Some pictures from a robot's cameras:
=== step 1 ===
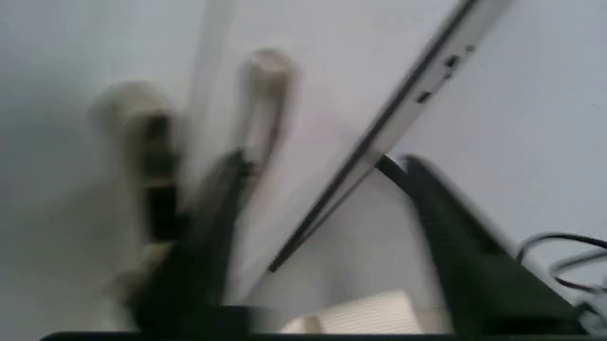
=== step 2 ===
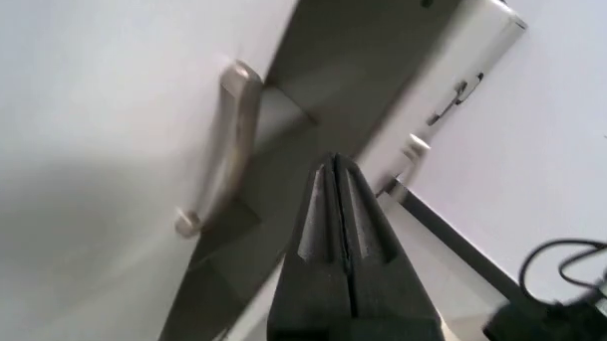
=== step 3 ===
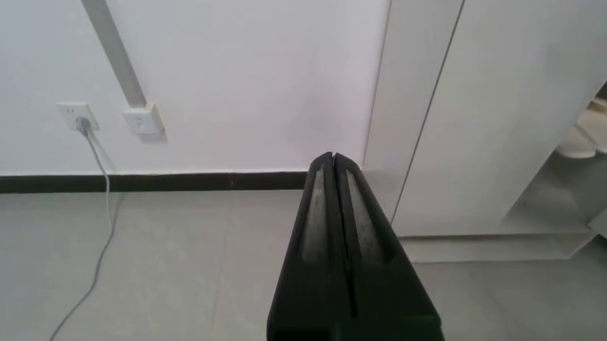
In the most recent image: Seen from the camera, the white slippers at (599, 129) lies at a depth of 686 mm.
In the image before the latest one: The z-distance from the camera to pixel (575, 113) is 1048 mm.
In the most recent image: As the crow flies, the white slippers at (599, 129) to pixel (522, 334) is 512 mm.
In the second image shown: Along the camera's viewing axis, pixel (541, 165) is 1149 mm out.
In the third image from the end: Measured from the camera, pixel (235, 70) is 148 mm away.
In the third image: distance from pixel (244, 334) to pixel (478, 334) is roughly 569 mm
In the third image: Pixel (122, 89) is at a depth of 766 mm.
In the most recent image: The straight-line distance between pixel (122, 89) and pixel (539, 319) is 1186 mm.
